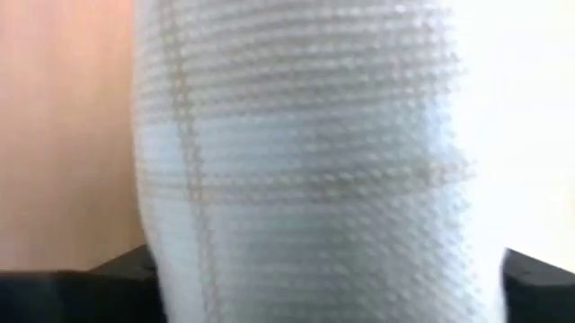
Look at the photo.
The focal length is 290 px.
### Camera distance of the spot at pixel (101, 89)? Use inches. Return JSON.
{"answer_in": 3.8}

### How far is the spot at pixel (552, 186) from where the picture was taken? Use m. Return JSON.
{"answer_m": 0.175}

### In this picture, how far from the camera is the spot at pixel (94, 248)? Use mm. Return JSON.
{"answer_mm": 92}

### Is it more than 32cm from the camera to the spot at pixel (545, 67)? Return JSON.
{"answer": false}

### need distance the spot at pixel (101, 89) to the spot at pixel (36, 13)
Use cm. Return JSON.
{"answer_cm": 2.9}

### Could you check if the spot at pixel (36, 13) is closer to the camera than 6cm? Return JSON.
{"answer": false}

